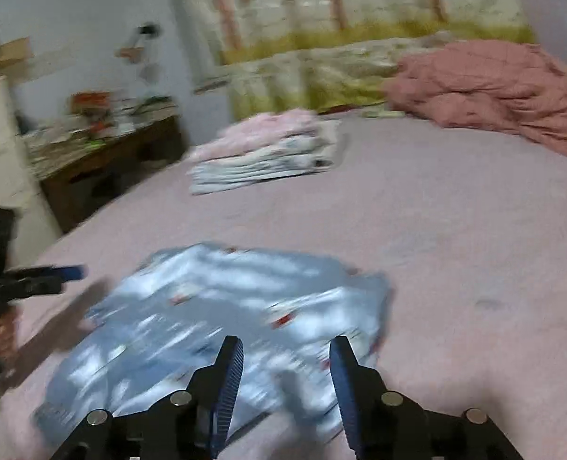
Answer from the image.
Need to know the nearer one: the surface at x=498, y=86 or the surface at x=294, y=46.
the surface at x=498, y=86
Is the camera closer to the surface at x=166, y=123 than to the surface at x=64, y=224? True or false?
false
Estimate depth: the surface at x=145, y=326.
23.9cm
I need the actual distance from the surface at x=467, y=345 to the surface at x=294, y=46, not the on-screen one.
129.7cm
